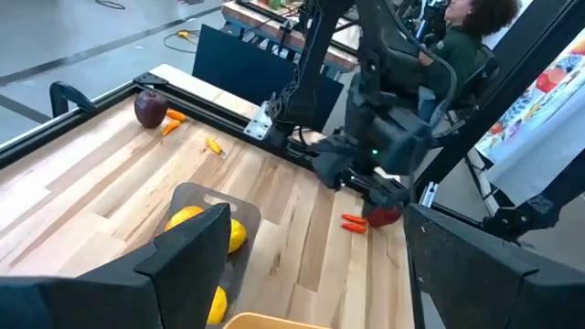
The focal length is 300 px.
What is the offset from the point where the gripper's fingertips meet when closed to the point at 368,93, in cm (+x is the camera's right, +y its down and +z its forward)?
(8.9, -11.7, 28.5)

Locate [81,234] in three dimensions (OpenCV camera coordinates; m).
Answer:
(-0.312, 0.099, 0.430)

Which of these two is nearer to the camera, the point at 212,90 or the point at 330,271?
the point at 330,271

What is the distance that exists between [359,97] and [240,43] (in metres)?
1.36

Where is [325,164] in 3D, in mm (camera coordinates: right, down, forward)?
(48, -3, 454)

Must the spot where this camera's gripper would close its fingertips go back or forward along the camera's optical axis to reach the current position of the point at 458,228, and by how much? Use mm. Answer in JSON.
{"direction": "back", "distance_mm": 27}

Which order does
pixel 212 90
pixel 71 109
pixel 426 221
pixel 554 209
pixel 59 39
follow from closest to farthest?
pixel 426 221 < pixel 71 109 < pixel 554 209 < pixel 212 90 < pixel 59 39

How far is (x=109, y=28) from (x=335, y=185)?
3200 millimetres

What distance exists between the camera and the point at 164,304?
6.2cm

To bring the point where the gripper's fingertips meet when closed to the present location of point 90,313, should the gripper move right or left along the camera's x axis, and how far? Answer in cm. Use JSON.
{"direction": "left", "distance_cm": 4.0}

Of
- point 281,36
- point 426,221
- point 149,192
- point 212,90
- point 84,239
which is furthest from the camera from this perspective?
point 281,36

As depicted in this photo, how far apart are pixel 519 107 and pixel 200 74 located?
3.30 meters

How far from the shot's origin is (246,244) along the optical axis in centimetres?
51.1

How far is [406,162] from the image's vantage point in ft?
1.24

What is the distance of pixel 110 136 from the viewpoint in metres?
0.59

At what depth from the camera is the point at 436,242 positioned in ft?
0.28

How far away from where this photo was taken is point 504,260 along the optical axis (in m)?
0.06

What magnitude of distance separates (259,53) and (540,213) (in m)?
1.40

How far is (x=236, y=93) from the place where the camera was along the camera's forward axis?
1768 mm

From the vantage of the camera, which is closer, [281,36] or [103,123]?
[103,123]

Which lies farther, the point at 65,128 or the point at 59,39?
the point at 59,39

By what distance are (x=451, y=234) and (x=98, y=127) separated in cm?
68.2

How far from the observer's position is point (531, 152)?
8.748 ft

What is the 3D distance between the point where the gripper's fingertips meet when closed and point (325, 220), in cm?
53.0

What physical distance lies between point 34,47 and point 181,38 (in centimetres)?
130.4

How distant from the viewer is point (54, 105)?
609 millimetres

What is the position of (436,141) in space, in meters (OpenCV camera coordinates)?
(0.308, -0.056, 0.638)
